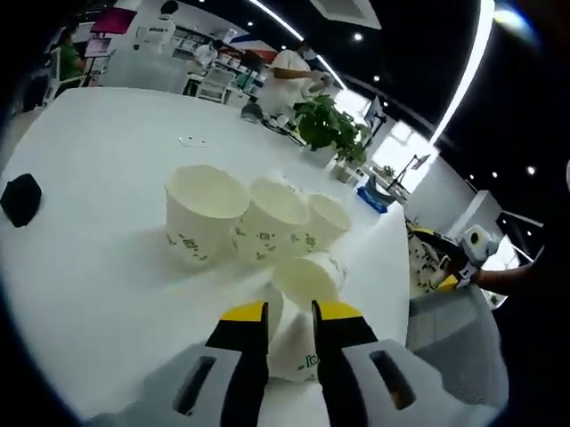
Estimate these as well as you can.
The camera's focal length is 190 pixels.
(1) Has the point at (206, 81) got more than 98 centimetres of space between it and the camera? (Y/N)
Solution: Y.
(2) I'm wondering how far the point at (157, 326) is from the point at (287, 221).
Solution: Around 15.5 centimetres.
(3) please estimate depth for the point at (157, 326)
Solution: Around 11.0 centimetres.
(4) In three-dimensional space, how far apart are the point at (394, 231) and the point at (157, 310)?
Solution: Around 81.6 centimetres.
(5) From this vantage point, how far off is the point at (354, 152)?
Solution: Around 77.3 centimetres.
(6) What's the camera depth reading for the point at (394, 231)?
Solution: Around 71.5 centimetres.
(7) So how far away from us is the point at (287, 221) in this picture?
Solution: Around 17.4 centimetres.
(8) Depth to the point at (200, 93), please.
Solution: Around 214.6 centimetres.
